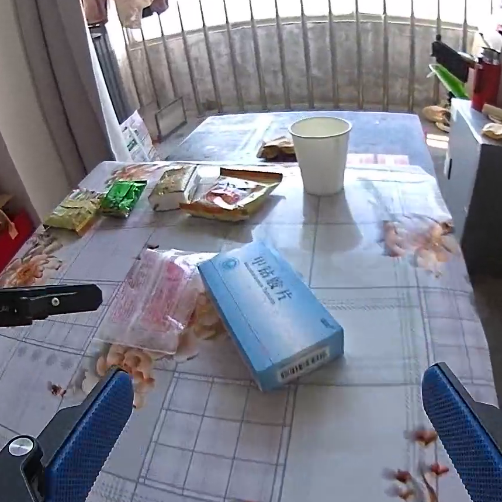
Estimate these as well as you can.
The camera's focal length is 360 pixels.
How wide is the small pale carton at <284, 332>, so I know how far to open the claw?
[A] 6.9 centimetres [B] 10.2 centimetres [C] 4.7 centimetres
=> [A] 6.9 centimetres
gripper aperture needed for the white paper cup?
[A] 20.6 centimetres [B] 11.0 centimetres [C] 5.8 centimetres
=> [C] 5.8 centimetres
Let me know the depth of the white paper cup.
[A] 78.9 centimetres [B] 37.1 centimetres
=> [B] 37.1 centimetres
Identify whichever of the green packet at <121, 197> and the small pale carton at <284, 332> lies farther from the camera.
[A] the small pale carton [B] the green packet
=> [B] the green packet
